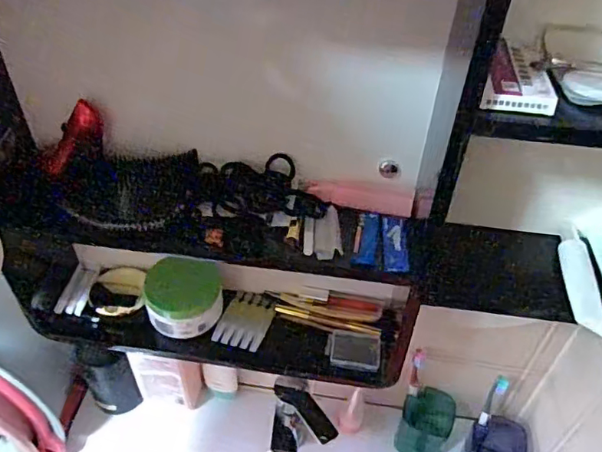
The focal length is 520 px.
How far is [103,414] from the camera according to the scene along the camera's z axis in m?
0.86

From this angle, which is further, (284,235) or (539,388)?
(539,388)

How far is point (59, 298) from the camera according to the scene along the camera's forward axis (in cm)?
68.4

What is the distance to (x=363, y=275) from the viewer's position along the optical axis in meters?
0.50

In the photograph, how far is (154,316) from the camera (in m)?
0.64

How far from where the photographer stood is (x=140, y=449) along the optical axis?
0.85 meters

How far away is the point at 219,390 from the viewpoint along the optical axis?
0.87 meters

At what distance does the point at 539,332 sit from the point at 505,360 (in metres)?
0.07

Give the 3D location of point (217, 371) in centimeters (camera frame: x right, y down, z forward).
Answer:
(-13.8, 24.0, 86.1)

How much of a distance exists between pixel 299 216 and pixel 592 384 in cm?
41.4

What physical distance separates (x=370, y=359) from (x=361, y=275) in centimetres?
18.3

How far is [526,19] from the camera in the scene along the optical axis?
57.8cm

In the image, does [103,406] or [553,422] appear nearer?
[553,422]

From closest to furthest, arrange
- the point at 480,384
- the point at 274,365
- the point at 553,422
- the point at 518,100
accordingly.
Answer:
the point at 518,100, the point at 274,365, the point at 553,422, the point at 480,384

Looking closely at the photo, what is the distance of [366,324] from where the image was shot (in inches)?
26.29

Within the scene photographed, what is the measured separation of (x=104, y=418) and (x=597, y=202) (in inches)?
30.92

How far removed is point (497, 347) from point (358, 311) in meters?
0.26

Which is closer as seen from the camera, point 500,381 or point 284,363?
point 284,363

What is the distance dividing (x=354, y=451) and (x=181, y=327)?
1.435ft

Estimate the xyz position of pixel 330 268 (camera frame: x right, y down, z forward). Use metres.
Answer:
(0.028, 0.041, 0.498)

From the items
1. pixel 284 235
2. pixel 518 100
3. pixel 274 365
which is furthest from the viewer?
pixel 274 365

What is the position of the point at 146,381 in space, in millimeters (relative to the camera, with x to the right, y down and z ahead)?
(-252, 253, 848)

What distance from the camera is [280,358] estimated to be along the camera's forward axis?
634 millimetres
